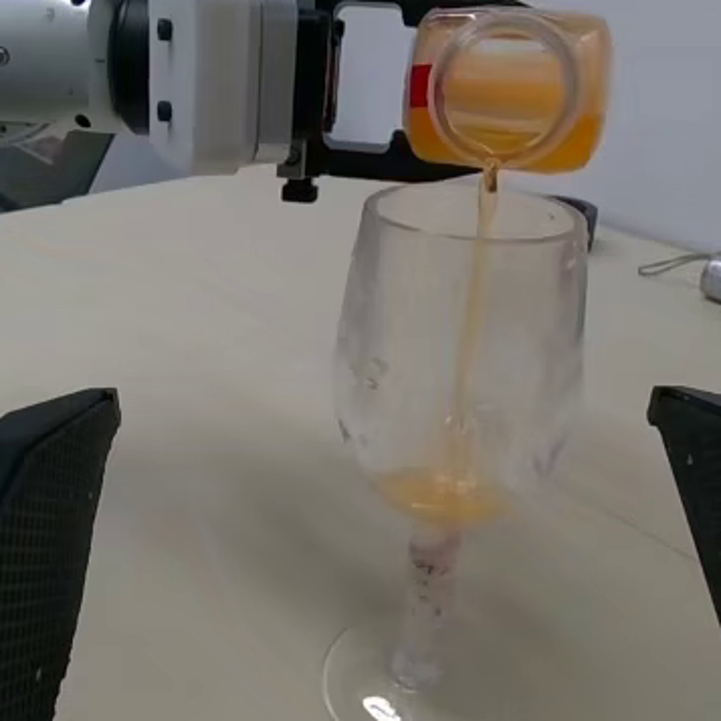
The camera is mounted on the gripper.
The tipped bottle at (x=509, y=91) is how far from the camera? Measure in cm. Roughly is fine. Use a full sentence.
Measured from the camera, the tipped bottle at (x=509, y=91) is 20 centimetres away.
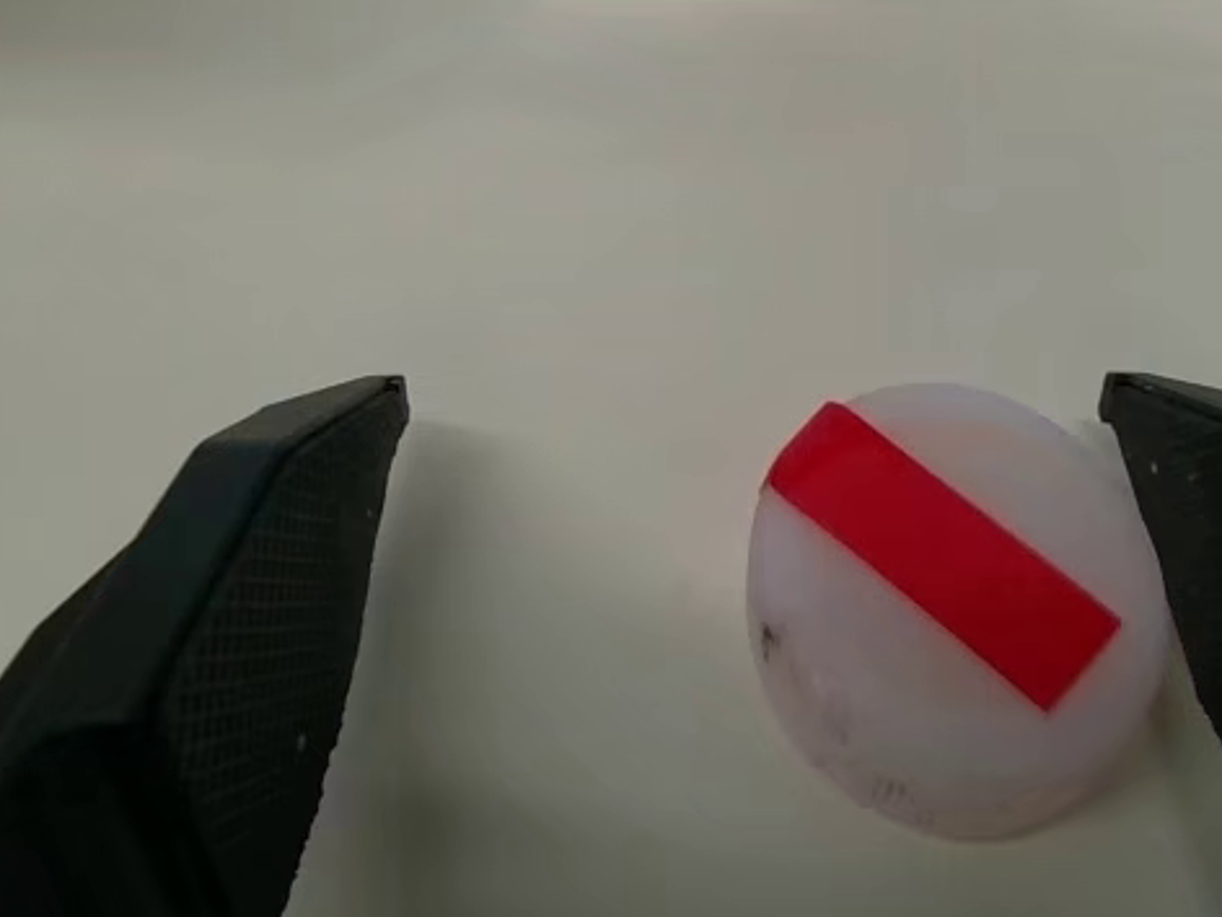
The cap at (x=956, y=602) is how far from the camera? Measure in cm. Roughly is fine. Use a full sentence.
Measured from the camera, the cap at (x=956, y=602) is 8 centimetres away.
